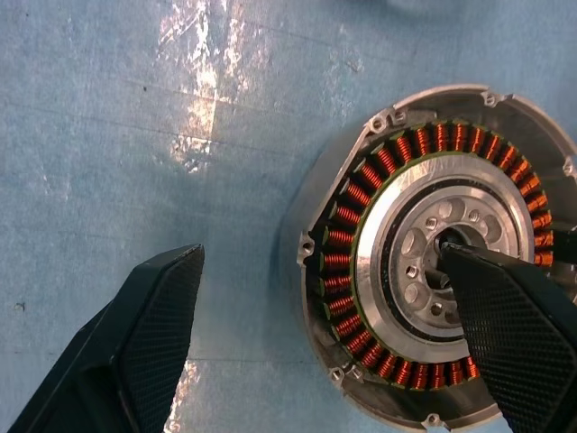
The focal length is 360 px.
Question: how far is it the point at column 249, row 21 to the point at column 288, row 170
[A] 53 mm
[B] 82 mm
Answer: [A]

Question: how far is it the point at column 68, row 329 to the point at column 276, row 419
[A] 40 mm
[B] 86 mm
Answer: [B]

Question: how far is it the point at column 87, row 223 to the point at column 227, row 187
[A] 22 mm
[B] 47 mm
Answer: [B]

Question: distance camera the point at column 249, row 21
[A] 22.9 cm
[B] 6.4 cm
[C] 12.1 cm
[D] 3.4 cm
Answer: [C]

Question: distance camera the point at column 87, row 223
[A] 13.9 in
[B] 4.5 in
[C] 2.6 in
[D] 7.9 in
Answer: [B]

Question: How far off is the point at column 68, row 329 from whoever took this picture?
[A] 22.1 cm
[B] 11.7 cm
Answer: [B]

